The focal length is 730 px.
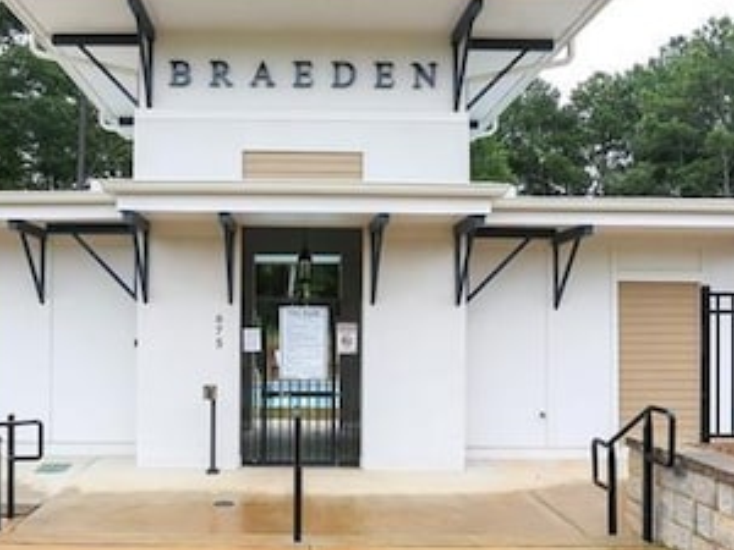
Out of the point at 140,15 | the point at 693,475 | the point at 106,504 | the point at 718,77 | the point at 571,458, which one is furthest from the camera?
the point at 718,77

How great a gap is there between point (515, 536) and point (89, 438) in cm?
545

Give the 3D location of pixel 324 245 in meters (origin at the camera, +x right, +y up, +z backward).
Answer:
(-0.53, 0.33, -8.44)

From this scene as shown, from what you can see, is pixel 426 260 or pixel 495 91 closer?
pixel 426 260

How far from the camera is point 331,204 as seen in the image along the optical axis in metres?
7.37

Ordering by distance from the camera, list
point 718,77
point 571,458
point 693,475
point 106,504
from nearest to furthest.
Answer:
point 693,475, point 106,504, point 571,458, point 718,77

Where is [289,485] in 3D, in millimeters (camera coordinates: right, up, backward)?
(-808, -2140, -7343)

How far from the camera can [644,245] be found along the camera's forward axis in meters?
9.69

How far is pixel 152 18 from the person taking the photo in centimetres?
821

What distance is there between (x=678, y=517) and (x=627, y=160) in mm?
36458

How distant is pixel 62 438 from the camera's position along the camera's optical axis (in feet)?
28.5

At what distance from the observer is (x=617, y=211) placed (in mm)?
9030

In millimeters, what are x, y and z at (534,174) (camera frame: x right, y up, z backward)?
(7845, 4780, -36608)

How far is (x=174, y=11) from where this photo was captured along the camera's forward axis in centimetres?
809

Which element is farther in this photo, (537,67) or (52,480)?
(537,67)

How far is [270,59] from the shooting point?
28.0 feet

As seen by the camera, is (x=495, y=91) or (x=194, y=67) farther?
(x=495, y=91)

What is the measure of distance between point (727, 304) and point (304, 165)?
5619 millimetres

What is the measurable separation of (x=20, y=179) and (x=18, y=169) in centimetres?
39

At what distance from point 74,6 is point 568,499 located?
7.35 metres

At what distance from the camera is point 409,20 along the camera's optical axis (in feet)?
27.7

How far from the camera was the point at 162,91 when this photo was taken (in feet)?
27.5

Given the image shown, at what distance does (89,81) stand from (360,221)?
15.9 ft
